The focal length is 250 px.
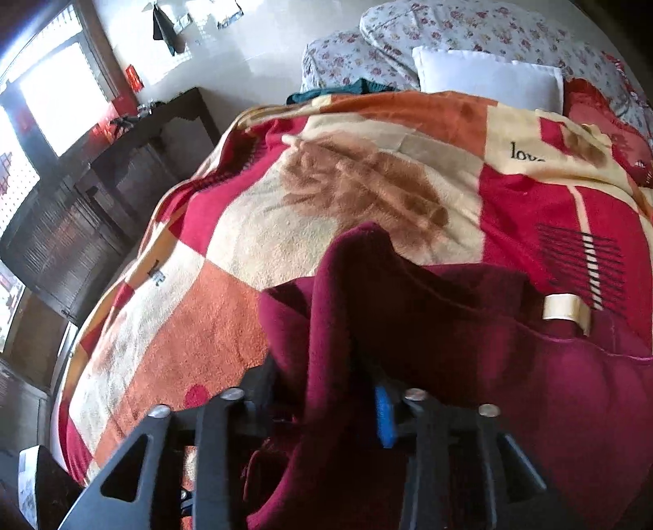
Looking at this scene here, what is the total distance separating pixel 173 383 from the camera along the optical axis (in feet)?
0.656

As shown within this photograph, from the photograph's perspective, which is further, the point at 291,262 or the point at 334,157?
the point at 334,157

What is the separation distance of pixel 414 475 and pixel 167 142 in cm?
229.9

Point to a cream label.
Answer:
(565,309)

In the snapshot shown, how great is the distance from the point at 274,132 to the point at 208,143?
59.13 inches

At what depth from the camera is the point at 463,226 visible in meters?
0.191

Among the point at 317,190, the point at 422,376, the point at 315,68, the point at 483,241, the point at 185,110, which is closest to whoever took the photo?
the point at 422,376

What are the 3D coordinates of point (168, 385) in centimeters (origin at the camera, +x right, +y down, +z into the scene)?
(-15.2, 10.3, 20.0)

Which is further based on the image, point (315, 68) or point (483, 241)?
point (315, 68)

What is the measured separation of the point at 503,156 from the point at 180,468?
15.52 inches

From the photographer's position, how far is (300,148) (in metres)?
0.272

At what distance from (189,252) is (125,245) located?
2.084m

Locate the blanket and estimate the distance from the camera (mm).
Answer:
(285, 228), 206 mm

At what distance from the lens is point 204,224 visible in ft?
0.888

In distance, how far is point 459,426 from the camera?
2.37 inches

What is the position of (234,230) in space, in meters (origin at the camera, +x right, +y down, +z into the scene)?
(-0.086, -0.051, 0.234)

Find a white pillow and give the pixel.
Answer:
[485, 77]

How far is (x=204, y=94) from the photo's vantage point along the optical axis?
3.752ft

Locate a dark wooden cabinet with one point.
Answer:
(82, 203)

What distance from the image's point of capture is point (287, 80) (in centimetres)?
93.4

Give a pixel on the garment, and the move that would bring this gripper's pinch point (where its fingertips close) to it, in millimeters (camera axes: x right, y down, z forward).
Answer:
(449, 347), offset (61, -4, -20)

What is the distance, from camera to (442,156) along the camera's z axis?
23.4 centimetres
